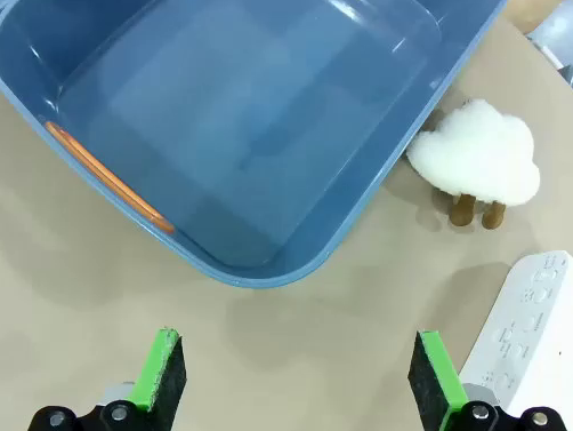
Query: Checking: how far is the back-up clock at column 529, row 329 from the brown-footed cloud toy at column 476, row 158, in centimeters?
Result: 11.5 centimeters
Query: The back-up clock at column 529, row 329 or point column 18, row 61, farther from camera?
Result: The back-up clock at column 529, row 329
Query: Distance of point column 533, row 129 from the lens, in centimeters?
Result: 30.7 centimeters
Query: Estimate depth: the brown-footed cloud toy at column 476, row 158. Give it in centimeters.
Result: 24.8 centimeters
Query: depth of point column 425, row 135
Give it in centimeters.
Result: 26.9 centimeters
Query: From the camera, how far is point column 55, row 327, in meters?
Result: 0.229 meters
